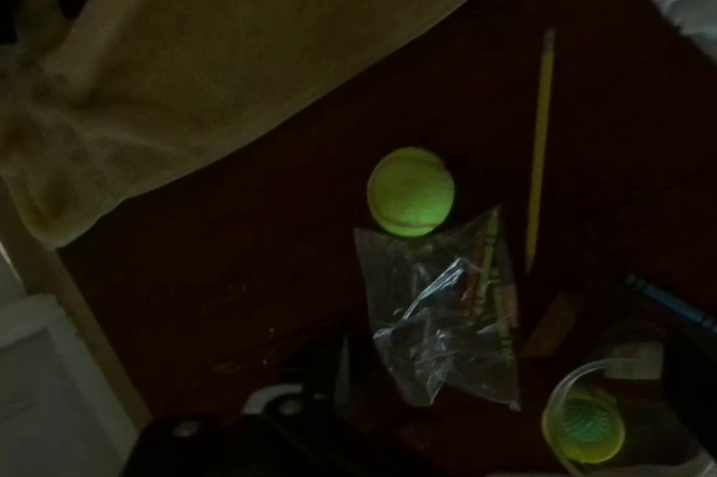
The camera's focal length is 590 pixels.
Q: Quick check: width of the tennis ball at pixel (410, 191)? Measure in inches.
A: 2.5 inches or so.
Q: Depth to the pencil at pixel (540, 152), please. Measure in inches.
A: Close to 16.5 inches.
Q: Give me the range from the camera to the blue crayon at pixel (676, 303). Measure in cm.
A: Roughly 41.5 centimetres.
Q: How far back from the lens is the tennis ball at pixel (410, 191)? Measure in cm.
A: Roughly 40.4 centimetres.
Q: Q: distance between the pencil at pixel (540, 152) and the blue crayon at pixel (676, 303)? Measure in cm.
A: Somewhere around 14.3 centimetres.
